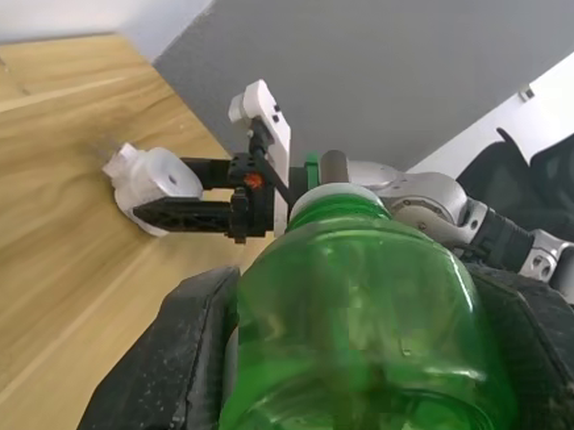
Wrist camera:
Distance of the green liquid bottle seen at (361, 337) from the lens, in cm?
6.5cm.
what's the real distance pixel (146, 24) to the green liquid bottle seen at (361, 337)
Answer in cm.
66.8cm.
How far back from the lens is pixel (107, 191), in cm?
40.8cm.
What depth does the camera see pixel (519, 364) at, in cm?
6.8cm.
